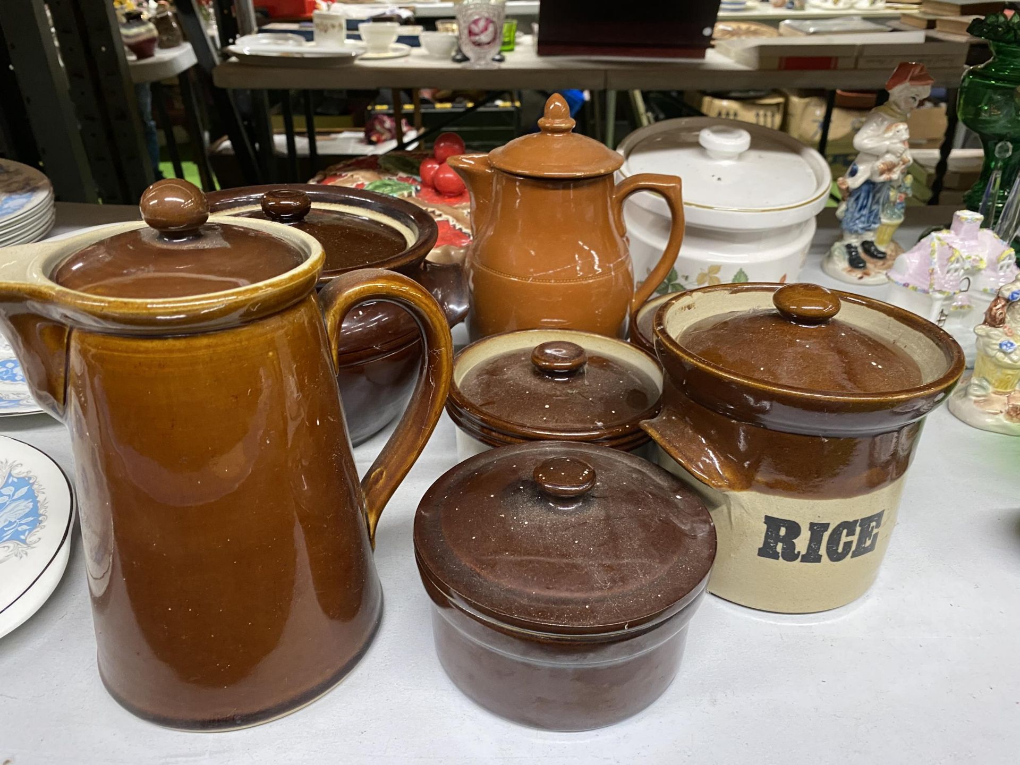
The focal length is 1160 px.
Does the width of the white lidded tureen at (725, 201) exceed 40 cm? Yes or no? No
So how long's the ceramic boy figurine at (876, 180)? 22.8 cm
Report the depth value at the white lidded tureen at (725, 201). 103.0 cm
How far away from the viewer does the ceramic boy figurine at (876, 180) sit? 117.4 cm
